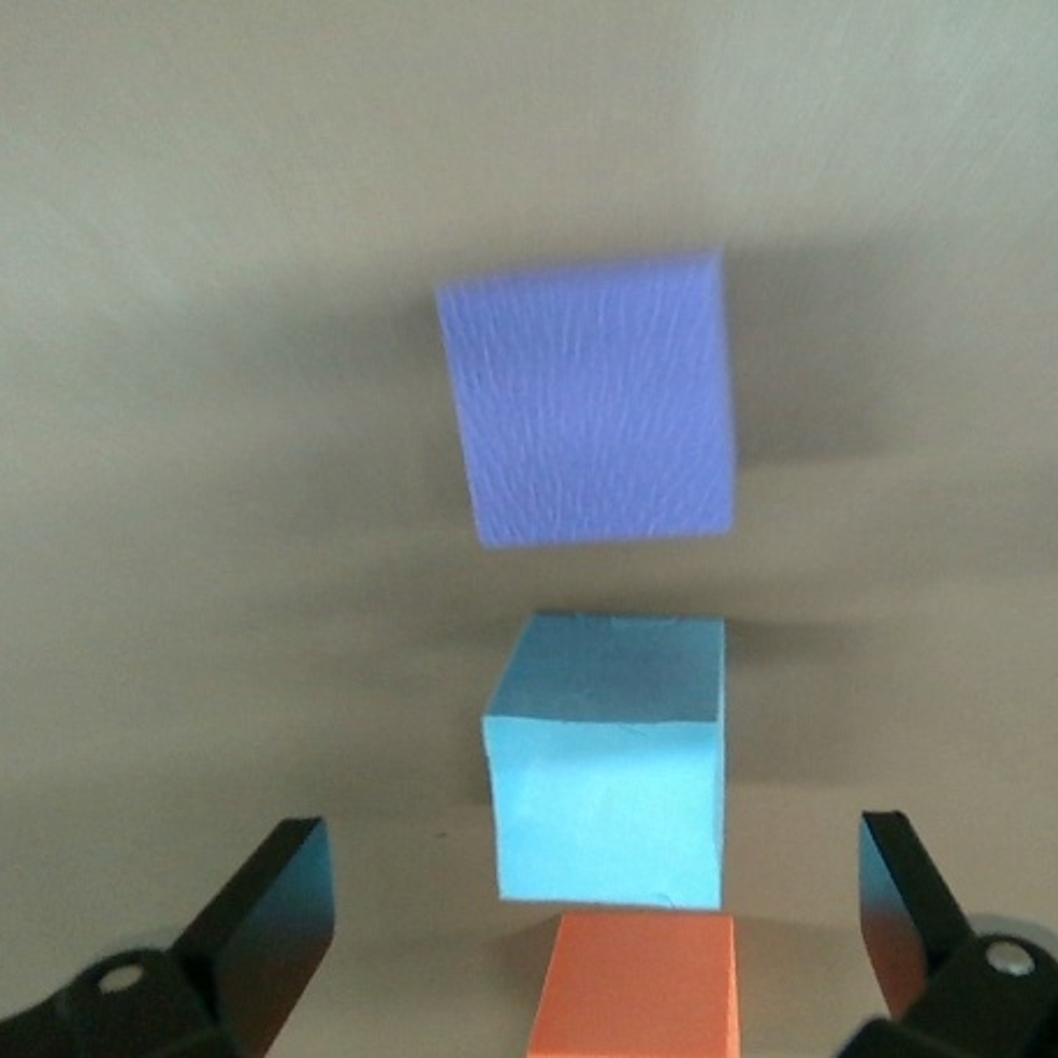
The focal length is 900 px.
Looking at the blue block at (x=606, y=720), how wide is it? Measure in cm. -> Close to 5.9 cm.
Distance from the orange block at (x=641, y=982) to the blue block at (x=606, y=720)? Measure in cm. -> 12.8 cm or so.
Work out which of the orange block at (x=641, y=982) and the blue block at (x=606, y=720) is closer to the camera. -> The closer one is the blue block.
